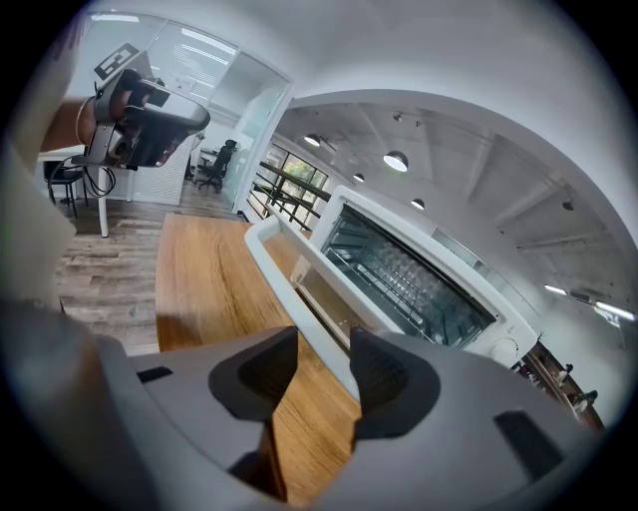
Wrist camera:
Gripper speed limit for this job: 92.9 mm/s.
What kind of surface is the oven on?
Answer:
A wooden tabletop
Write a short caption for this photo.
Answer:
A gripper reaches toward a white toaster oven with its door open on a wooden table.
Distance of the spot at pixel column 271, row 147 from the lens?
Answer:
4.49 metres
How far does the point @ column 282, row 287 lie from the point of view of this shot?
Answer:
0.13 metres
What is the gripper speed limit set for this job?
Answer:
92.9 mm/s
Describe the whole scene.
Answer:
A fisheye view looks past two dark gripper fingers at a white toaster oven with its door open, on a wooden table. At the upper left, a hand holds another gripper-like device. Behind it are a glass-walled office area, a wood-look floor and a white ceiling with hanging lamps.
